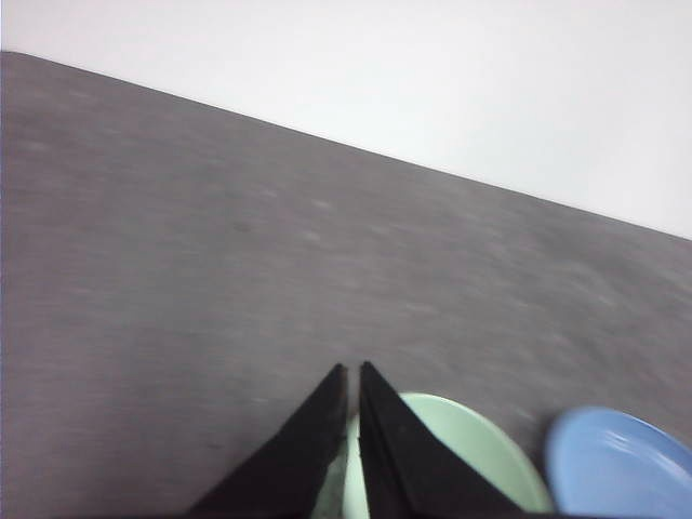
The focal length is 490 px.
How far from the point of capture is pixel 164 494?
0.938 ft

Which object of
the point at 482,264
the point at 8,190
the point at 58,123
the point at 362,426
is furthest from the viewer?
the point at 482,264

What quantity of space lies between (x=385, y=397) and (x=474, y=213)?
67.3 centimetres

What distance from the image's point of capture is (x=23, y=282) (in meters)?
0.363

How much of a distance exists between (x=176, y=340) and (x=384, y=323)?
0.191 meters

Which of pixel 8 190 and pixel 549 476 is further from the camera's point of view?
pixel 8 190

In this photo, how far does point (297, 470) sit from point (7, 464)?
27.5cm

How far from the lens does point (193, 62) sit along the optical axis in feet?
2.163

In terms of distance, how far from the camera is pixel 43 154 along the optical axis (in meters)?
0.487

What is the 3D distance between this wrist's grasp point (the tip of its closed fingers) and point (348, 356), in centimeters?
30.3

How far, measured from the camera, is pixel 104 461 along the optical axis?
0.288 m

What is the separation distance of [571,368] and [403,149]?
0.421 m

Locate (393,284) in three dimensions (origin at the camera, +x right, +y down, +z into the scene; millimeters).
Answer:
(42, 27, 525)

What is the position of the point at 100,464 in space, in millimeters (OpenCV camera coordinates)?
(-147, 118, 286)

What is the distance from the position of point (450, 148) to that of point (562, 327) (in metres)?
0.351

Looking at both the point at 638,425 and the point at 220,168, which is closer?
the point at 638,425

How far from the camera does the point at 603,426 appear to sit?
0.443m

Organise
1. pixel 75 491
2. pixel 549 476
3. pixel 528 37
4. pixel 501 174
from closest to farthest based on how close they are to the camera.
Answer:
pixel 75 491 < pixel 549 476 < pixel 528 37 < pixel 501 174

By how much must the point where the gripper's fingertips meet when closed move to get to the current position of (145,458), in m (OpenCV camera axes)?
(-0.127, 0.090, 0.174)

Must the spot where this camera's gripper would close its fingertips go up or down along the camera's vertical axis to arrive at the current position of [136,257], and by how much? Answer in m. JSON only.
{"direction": "up", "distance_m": 0.032}

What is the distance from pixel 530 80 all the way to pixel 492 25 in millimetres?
108

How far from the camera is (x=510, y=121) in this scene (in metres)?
0.782

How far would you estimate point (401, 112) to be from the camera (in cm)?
74.8

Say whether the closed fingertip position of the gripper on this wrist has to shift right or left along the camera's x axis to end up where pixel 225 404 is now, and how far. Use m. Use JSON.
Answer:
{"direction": "left", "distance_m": 0.091}

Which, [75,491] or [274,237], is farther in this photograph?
[274,237]

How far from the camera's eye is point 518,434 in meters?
0.423

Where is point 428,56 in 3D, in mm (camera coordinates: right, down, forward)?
(106, -289, 698)
